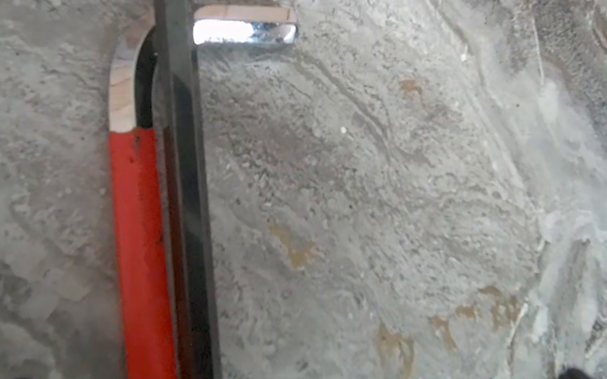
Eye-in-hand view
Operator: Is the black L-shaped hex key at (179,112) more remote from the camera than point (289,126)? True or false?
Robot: False.
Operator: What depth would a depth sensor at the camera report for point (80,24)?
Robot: Roughly 4.8 inches.
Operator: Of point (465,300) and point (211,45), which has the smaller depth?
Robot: Point (211,45).
